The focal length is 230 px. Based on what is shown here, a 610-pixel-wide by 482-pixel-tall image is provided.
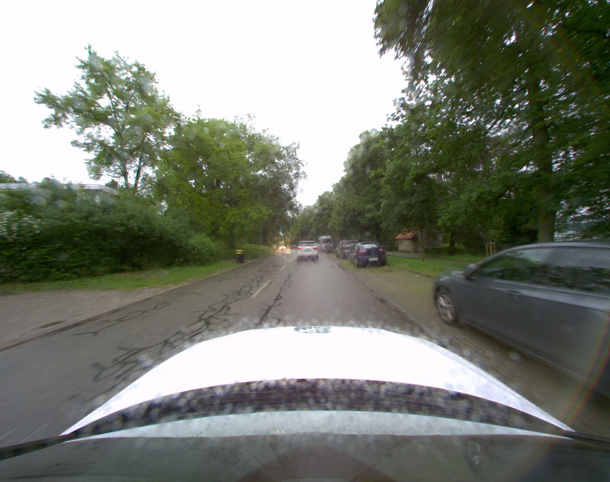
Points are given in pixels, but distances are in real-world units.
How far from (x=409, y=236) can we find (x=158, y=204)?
3545cm

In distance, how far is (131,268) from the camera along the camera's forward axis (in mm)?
11658

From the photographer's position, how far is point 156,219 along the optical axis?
1228cm

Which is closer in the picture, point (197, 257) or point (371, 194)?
point (197, 257)

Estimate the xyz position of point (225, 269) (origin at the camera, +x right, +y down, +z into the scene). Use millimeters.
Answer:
(-5207, 1833, 14132)

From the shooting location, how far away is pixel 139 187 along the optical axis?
53.2 ft

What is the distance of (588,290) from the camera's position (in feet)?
6.33

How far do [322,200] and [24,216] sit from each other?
190ft

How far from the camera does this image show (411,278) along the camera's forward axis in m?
8.52

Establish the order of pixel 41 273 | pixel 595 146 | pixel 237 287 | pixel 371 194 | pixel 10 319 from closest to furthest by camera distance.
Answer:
pixel 595 146, pixel 10 319, pixel 237 287, pixel 41 273, pixel 371 194

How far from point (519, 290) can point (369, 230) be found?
2921cm

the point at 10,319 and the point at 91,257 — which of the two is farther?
the point at 91,257

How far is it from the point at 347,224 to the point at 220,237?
1819 centimetres

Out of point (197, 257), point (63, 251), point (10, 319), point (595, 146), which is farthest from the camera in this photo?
point (197, 257)

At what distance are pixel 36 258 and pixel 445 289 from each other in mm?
13194

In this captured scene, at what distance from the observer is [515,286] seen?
8.48ft

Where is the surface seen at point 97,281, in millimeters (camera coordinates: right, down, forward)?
(-7841, 1534, 8454)

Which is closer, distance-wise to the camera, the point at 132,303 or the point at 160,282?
the point at 132,303

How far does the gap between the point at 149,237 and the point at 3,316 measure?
7.01 metres

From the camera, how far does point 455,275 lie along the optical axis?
3.71 meters

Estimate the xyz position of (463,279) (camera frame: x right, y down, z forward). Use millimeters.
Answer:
(2346, 594, 3463)

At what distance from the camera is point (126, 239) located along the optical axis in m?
10.7

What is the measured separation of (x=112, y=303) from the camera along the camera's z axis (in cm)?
619
